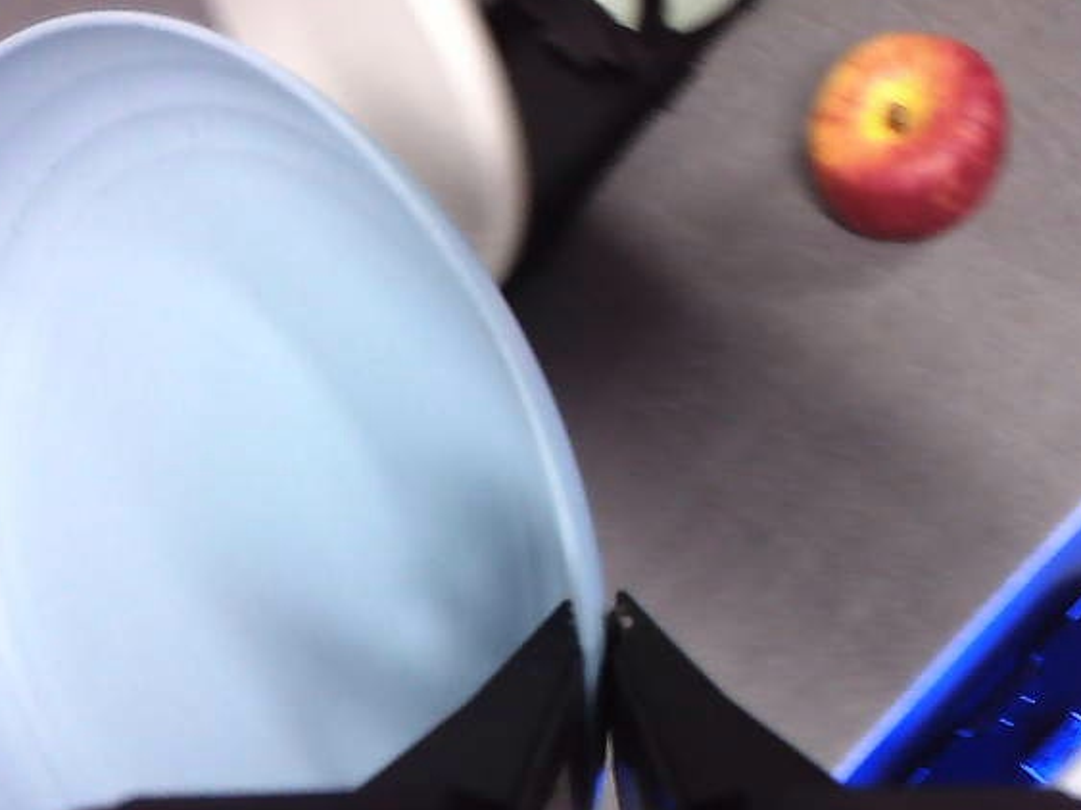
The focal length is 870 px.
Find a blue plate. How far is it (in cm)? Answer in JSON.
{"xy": [279, 494], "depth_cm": 17.6}
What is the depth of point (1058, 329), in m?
0.336
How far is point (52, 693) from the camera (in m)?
0.204
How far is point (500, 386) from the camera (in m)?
0.139
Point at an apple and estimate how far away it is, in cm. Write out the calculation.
Position in the image: (911, 110)
Edges: (907, 33), (907, 238)
Size in the image = 238 - 33 = 205 px
Physical size ≈ 7.5 cm
Depth = focal length · physical size / size in the image = 870 · 7.5 / 205 = 31.8 cm
